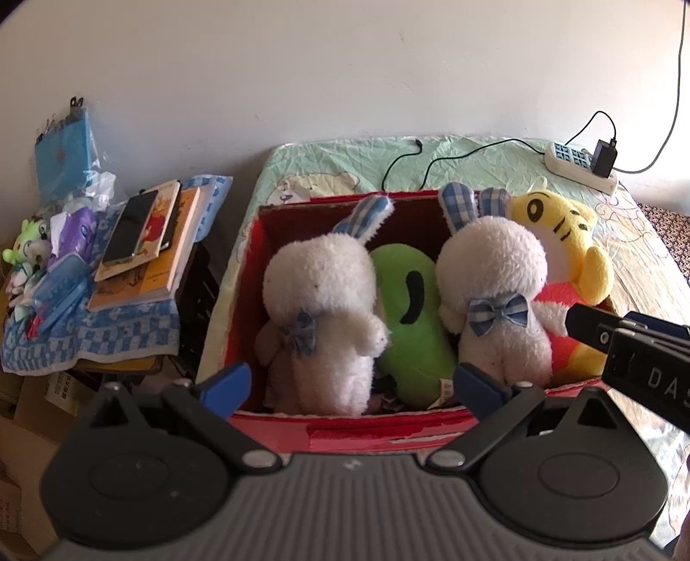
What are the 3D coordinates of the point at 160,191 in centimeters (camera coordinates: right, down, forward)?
(-37.3, -18.3, 51.1)

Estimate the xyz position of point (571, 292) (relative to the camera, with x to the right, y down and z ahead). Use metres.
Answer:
(0.164, 0.004, 0.204)

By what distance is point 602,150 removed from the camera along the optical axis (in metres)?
0.432

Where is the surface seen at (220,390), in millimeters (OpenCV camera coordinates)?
(-48, 36, 103)

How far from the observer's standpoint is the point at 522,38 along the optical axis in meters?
0.425

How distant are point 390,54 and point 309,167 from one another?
27.1cm

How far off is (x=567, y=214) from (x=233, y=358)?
0.883 feet

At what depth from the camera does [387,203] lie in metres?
0.239

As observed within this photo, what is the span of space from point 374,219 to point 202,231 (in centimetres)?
38.3

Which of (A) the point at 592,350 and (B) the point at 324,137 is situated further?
(B) the point at 324,137

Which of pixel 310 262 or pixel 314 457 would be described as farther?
pixel 310 262

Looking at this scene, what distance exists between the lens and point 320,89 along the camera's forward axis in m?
0.537

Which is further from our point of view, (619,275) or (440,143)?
(440,143)

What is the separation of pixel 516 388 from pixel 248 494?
84mm

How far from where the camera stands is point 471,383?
0.114m

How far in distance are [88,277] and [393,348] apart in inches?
21.25

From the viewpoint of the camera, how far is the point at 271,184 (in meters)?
0.534

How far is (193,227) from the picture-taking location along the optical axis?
0.489m

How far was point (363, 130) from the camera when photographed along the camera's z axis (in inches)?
24.12

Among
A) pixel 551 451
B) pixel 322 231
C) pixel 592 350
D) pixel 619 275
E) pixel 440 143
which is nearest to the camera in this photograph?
pixel 551 451

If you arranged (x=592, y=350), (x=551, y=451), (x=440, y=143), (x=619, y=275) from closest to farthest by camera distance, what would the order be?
(x=551, y=451) → (x=592, y=350) → (x=619, y=275) → (x=440, y=143)

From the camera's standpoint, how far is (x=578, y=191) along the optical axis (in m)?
0.493

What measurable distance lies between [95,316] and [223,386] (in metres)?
0.465
